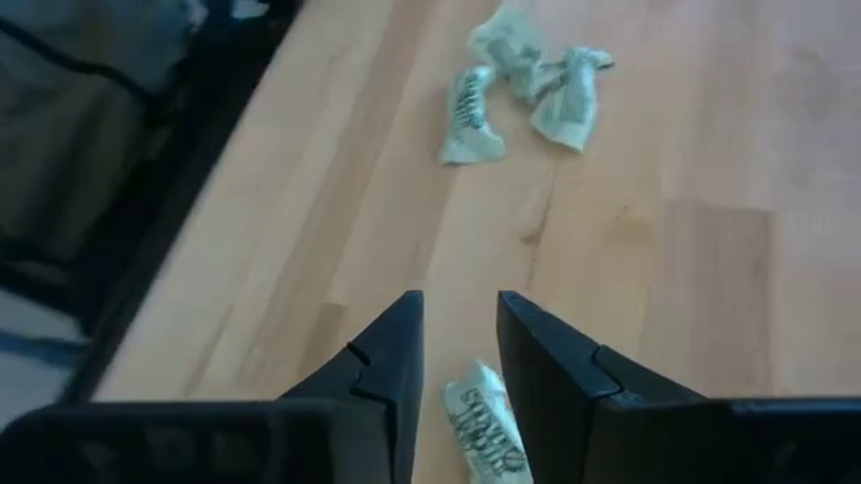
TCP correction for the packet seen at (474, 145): Right by 11 mm, up by 23 mm.
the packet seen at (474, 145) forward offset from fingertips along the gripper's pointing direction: 119 mm.
